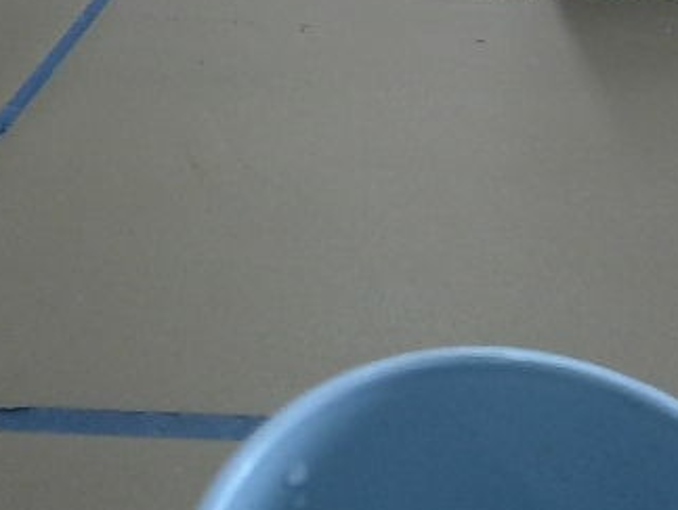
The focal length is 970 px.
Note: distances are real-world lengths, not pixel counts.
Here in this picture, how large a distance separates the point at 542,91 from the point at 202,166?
185 mm

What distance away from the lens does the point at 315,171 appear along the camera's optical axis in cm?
41.9

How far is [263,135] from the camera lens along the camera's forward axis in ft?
1.457

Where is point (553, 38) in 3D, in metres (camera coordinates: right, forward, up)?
(0.123, 0.550, 0.125)

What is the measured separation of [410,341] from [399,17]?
0.302 m

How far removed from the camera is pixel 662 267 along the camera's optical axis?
36.1cm

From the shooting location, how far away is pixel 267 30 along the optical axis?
0.551m

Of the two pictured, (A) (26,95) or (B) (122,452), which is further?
(A) (26,95)

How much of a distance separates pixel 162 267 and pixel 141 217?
3.7 centimetres

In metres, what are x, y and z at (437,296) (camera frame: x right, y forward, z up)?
(0.035, 0.344, -0.015)

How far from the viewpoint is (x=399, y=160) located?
428mm

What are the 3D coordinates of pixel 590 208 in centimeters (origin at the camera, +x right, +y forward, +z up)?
(10.4, 39.6, 1.9)

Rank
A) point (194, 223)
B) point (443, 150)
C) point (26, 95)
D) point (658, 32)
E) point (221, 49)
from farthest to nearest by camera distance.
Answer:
point (658, 32), point (221, 49), point (26, 95), point (443, 150), point (194, 223)

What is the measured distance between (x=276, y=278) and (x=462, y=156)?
12.4 centimetres

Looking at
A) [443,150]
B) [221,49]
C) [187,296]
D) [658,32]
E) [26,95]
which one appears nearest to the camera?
[187,296]

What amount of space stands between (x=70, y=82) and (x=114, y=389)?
0.764 ft

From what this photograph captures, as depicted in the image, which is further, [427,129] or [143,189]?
[427,129]

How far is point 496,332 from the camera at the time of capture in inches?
12.89

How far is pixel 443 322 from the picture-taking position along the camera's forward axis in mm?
333

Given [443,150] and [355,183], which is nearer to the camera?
[355,183]

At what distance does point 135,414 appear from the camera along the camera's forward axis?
0.294m

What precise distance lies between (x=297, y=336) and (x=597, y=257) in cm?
12.3

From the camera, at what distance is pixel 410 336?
0.326 m
